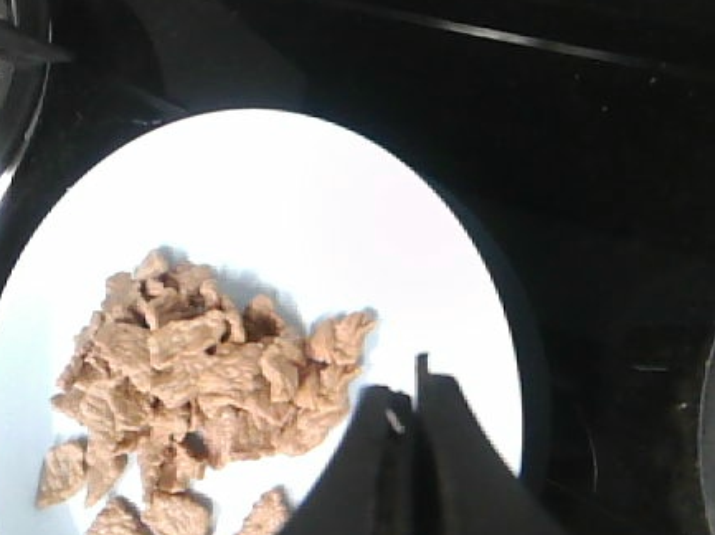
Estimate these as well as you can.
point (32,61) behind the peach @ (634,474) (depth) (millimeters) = Peach not visible
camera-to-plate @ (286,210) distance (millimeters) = 261
